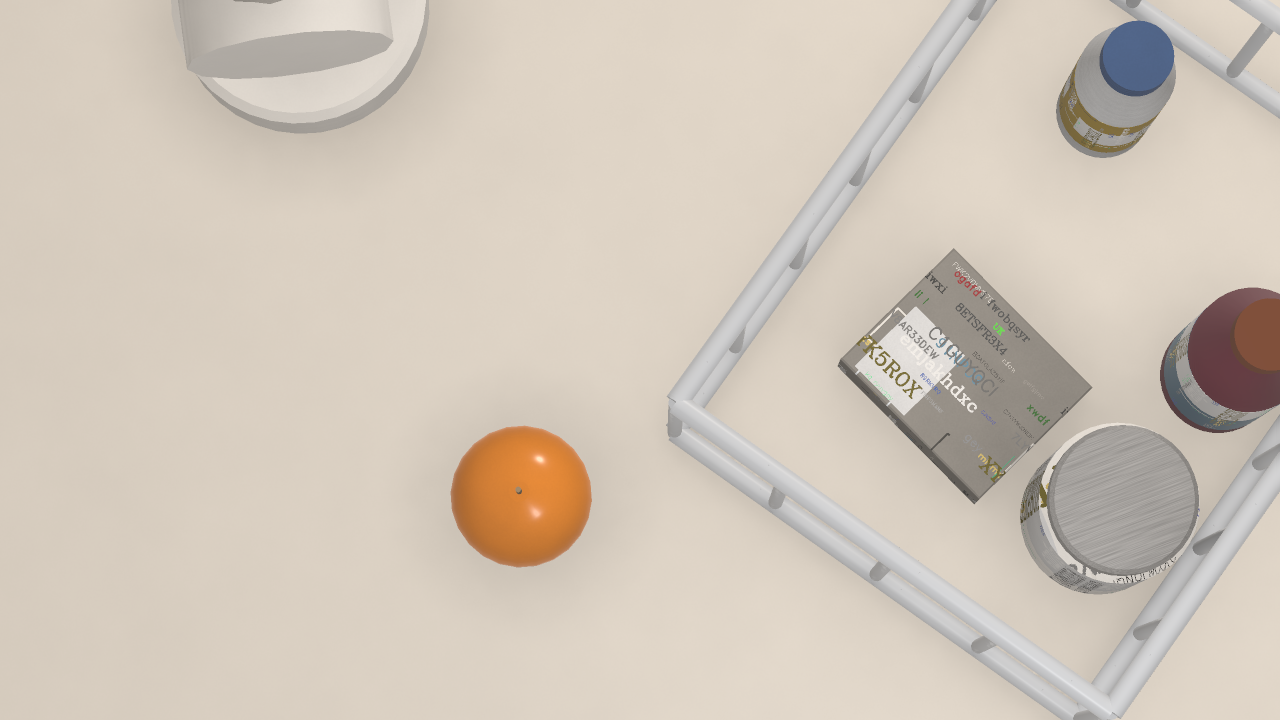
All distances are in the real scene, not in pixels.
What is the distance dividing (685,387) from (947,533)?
0.187 meters

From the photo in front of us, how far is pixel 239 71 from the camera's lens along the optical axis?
168.1cm

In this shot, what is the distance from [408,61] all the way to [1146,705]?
0.436 m

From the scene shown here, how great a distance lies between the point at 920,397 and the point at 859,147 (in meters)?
0.144

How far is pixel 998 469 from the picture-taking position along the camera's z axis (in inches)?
68.81

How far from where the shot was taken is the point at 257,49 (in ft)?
5.384

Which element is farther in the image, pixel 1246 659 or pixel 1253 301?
pixel 1246 659

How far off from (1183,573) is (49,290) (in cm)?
52.4

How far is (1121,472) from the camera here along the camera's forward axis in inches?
65.59

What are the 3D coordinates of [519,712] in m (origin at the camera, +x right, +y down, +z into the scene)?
(-0.054, 0.157, 1.767)

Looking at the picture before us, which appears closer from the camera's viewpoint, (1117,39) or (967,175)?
(1117,39)

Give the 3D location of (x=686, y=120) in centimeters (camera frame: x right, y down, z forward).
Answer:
(2.1, -10.8, 179.7)

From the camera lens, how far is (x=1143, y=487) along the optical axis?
1.665m

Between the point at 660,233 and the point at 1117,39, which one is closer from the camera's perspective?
the point at 1117,39

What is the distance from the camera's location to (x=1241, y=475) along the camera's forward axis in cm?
176.8

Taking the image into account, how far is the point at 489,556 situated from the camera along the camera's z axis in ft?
5.708

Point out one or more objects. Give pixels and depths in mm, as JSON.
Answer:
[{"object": "bottle", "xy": [1226, 362], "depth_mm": 1652}, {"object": "jar", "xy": [1110, 509], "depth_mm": 1664}]

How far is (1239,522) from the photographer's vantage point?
164.0 cm
